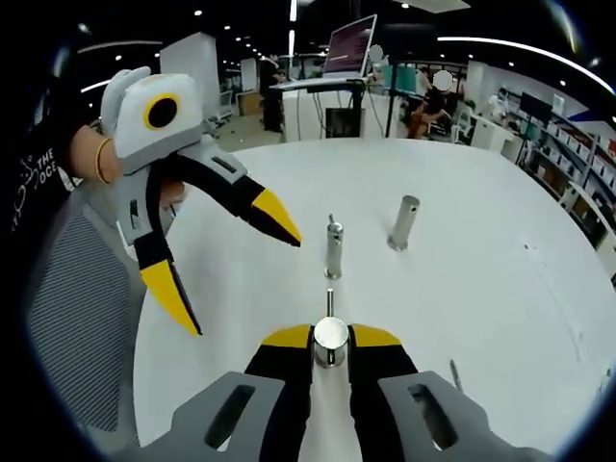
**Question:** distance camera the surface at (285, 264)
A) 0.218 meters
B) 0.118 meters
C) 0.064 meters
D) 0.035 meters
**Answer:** A

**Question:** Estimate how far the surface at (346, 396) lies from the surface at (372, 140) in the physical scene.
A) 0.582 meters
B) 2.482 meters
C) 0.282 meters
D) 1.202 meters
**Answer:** A

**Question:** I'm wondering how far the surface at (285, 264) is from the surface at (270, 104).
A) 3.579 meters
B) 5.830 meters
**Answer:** A

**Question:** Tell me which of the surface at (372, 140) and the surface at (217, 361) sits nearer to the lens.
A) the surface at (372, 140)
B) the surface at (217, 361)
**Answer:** B

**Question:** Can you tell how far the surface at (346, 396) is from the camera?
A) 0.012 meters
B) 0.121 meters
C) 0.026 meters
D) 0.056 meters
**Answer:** B

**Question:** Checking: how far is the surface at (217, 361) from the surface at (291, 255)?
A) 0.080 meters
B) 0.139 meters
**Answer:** B

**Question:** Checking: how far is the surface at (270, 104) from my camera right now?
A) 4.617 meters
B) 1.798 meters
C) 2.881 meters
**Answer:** C

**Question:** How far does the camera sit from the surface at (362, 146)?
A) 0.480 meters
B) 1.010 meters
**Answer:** A

